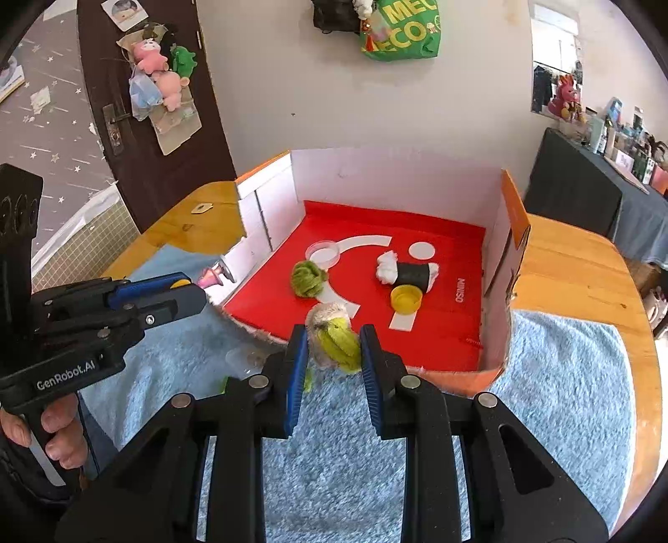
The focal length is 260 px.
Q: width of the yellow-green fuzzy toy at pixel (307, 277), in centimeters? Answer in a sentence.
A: The yellow-green fuzzy toy at pixel (307, 277) has a width of 3.6 centimeters.
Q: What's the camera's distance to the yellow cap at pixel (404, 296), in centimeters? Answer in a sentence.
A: From where the picture was taken, the yellow cap at pixel (404, 296) is about 24.6 centimeters away.
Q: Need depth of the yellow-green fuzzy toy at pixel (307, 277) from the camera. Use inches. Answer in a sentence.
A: The range from the camera to the yellow-green fuzzy toy at pixel (307, 277) is 10.0 inches.
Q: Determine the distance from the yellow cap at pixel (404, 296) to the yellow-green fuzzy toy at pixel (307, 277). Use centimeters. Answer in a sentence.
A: As the crow flies, the yellow cap at pixel (404, 296) to the yellow-green fuzzy toy at pixel (307, 277) is 9.8 centimeters.
